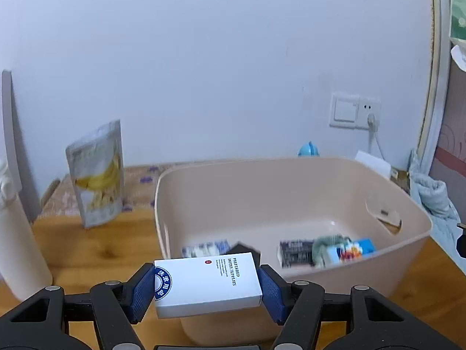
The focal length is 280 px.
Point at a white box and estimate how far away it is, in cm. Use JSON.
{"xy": [208, 287], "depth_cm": 13.6}
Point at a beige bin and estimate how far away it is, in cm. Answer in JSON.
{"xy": [296, 198], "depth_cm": 38.9}
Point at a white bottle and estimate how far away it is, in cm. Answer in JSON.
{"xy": [4, 228], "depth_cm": 23.3}
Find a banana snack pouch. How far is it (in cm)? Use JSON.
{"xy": [98, 174], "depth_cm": 40.9}
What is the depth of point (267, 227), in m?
0.406
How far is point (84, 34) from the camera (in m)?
0.465
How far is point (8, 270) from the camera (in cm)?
25.8
